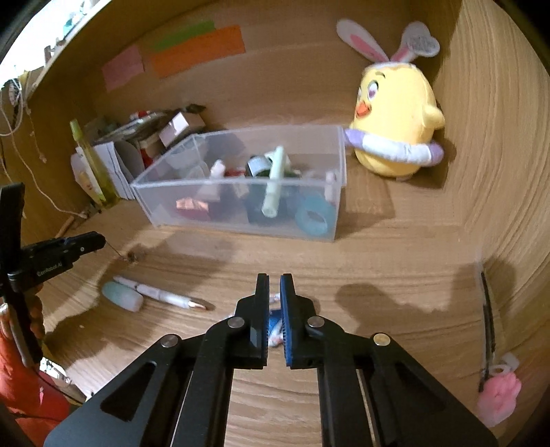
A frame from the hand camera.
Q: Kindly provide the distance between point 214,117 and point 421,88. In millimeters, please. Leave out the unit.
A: 385
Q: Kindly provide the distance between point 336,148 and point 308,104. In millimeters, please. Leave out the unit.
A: 131
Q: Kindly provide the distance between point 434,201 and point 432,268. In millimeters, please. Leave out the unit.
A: 124
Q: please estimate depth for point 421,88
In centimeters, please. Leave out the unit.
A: 17.0
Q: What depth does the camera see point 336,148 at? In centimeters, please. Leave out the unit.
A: 29.3
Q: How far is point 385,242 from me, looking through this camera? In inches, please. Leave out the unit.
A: 8.0
